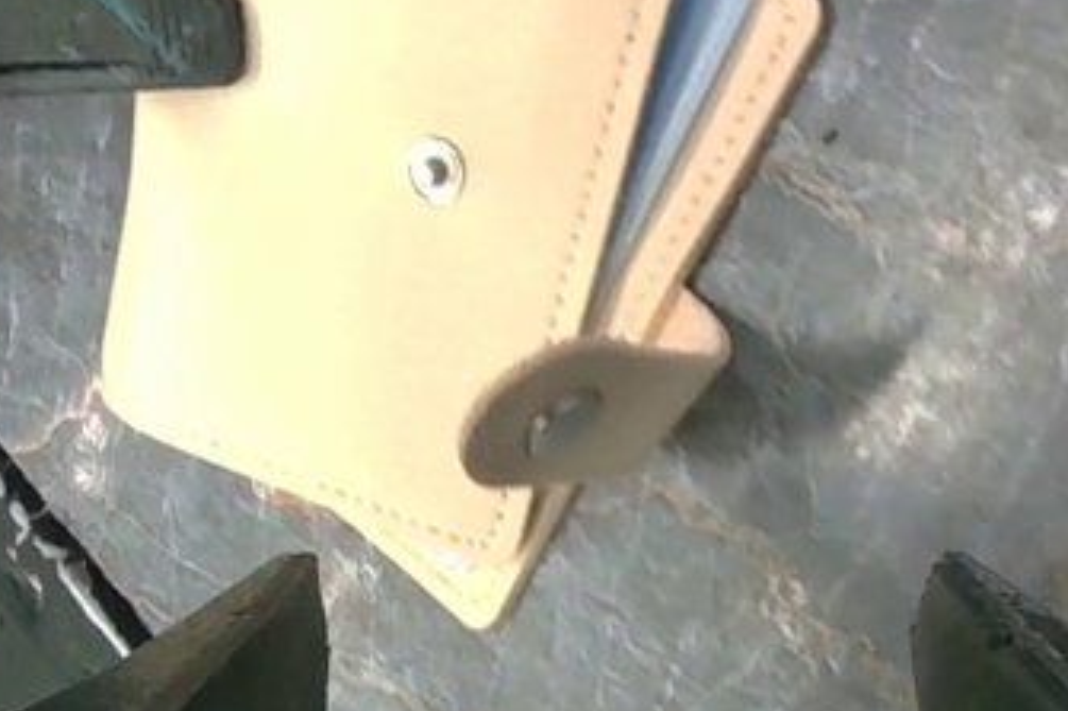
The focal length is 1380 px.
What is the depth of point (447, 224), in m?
0.185
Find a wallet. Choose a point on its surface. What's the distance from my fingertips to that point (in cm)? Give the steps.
Where the fingertips would meet: at (618, 581), depth ≈ 15.0 cm
Wallet: at (409, 326), depth ≈ 19.1 cm
Ahead = object depth - fingertip depth = 19.1 - 15.0 = 4.1 cm
Right of the fingertips ≈ -2.9 cm
Down from the fingertips ≈ -3.0 cm
Total distance = √(ahead² + right² + down²) = √(4.1² + (-2.9)² + (-3.0)²) = 5.8 cm
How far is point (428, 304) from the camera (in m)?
0.189
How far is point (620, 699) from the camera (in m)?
0.197
